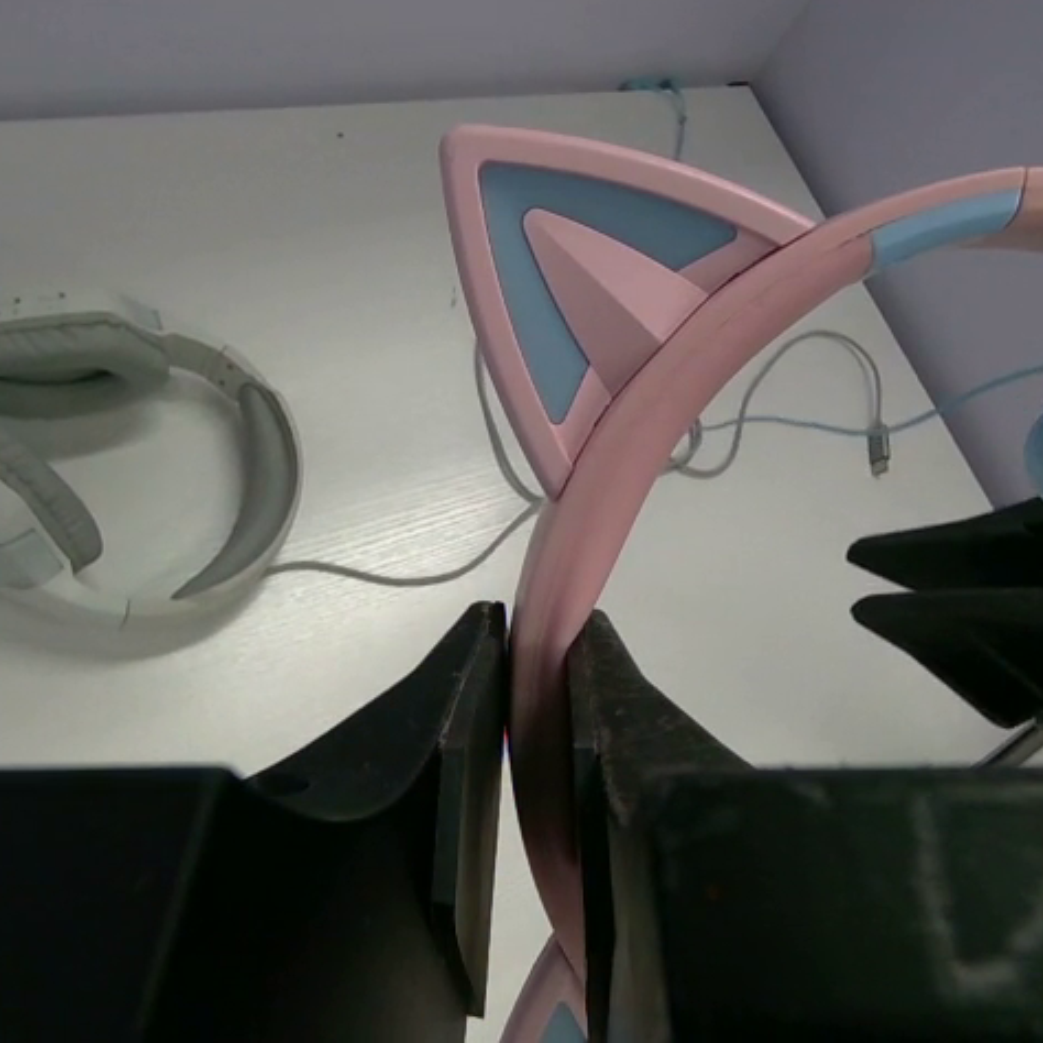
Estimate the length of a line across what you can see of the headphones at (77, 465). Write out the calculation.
Actual size ≈ 17.2 cm
Opposite edges: (13, 594), (155, 311)
Apparent size = √((155 - 13)² + (594 - 311)²) = 317 px
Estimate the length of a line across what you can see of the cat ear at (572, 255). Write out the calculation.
Actual size ≈ 4.0 cm
Opposite edges: (446, 136), (663, 342)
Apparent size = √((663 - 446)² + (342 - 136)²) = 299 px
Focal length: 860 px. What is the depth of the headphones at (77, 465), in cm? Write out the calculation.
Depth = focal length · actual size / apparent size = 860 · 17.2 / 317 = 46.7 cm
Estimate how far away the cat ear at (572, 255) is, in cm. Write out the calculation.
Depth = focal length · actual size / apparent size = 860 · 4.0 / 299 = 11.5 cm
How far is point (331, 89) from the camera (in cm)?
67.0
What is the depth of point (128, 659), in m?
0.48
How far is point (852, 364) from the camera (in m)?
0.83
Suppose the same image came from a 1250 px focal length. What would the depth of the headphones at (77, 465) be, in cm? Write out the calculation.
Depth = focal length · actual size / apparent size = 1250 · 17.2 / 317 = 67.8 cm
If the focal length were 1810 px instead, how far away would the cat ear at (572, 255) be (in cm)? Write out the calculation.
Depth = focal length · actual size / apparent size = 1810 · 4.0 / 299 = 24.2 cm
